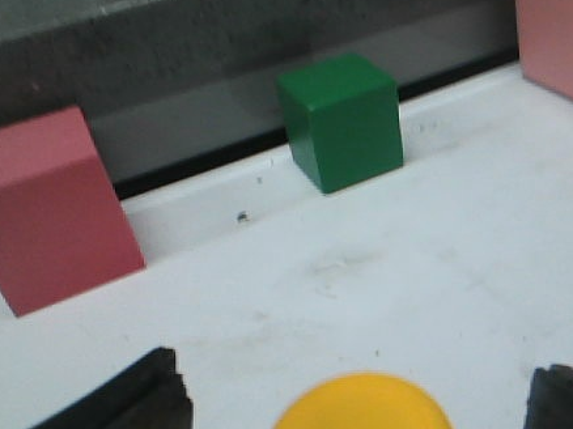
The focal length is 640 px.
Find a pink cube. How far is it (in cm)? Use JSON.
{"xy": [34, 204], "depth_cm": 26.8}
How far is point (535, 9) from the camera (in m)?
0.371
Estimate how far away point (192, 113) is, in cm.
35.6
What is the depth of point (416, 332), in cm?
24.9
